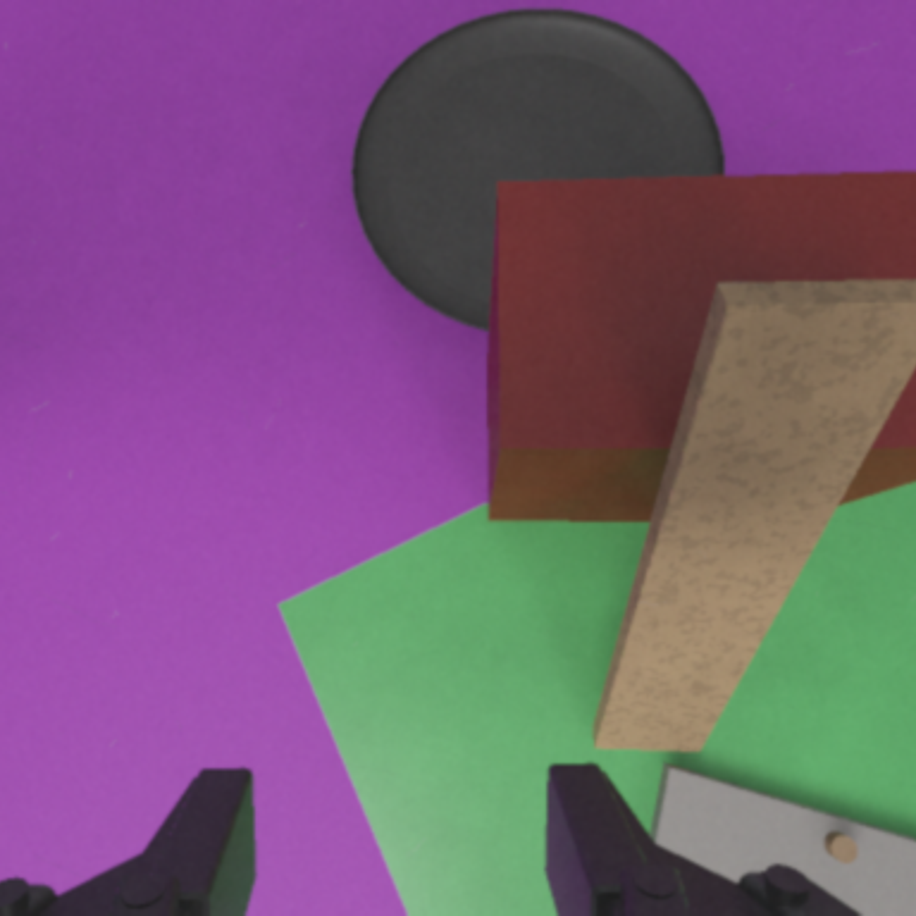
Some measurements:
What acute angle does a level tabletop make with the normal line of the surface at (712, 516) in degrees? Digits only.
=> 32
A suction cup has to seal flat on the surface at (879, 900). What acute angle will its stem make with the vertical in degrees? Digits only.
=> 0
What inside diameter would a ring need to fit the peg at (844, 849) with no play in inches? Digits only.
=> 0.4
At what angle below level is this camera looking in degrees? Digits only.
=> 77
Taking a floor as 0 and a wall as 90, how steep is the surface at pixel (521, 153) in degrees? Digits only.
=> 0
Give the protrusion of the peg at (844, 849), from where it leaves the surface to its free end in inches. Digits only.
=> 0.3
